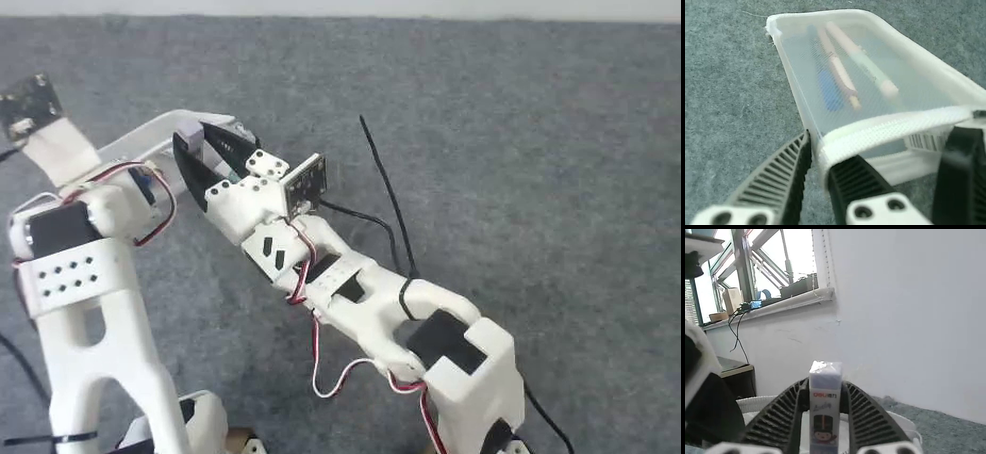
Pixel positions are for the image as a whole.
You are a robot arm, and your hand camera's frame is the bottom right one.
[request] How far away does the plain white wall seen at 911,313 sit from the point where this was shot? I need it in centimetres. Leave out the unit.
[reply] 38.2
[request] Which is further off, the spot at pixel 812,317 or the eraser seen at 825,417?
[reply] spot at pixel 812,317
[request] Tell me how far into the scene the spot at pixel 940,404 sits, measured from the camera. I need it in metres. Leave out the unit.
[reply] 0.370
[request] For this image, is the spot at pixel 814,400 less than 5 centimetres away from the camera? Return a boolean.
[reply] false
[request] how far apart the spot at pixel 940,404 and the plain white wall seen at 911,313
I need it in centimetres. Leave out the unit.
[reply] 16.6
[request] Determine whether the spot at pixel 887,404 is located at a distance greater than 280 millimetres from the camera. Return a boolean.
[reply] true
